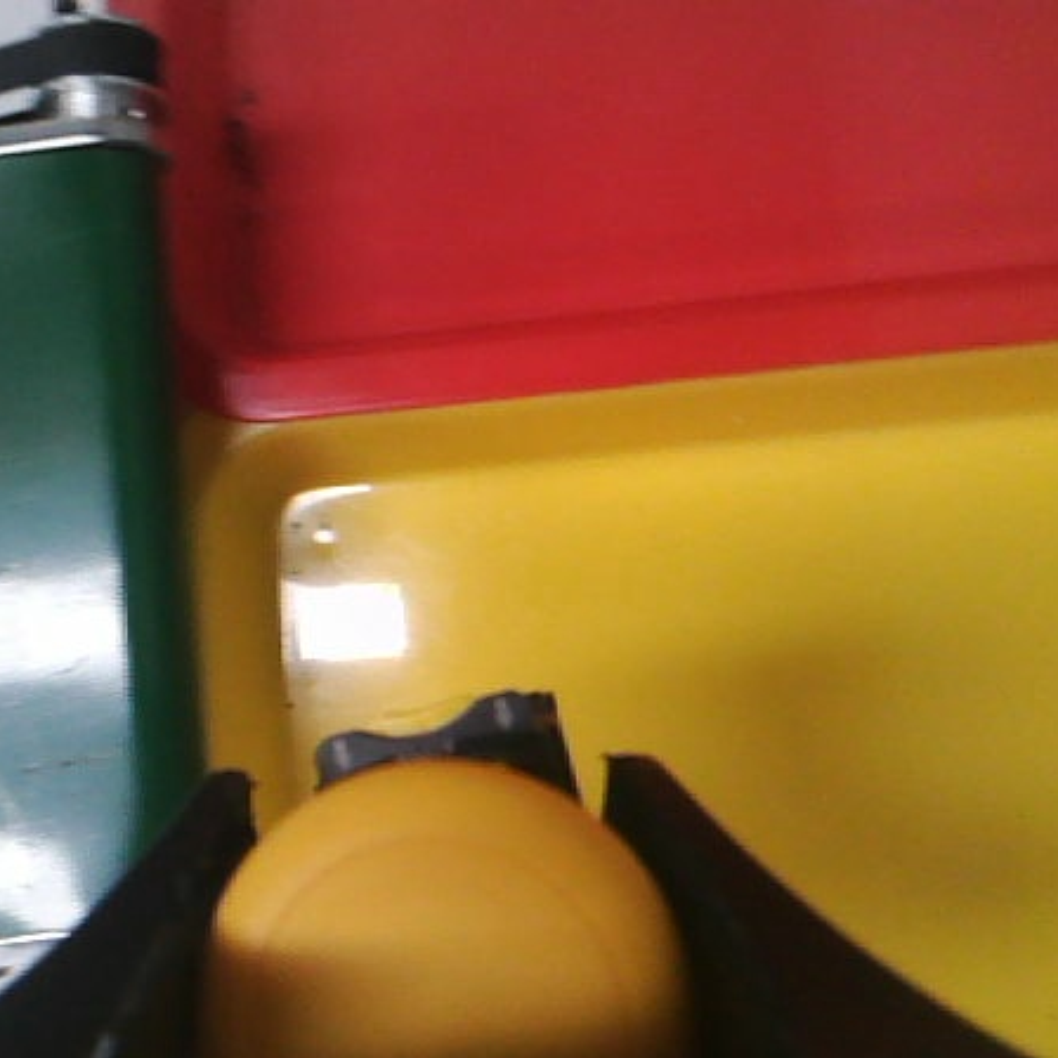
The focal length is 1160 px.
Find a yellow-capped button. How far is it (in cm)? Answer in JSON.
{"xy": [449, 955], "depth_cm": 8.1}
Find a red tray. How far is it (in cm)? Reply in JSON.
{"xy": [693, 190], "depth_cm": 29.1}
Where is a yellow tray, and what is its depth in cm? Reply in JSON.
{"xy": [856, 662], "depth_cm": 28.1}
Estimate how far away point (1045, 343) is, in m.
0.253
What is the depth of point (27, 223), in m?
0.227
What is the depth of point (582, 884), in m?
0.084
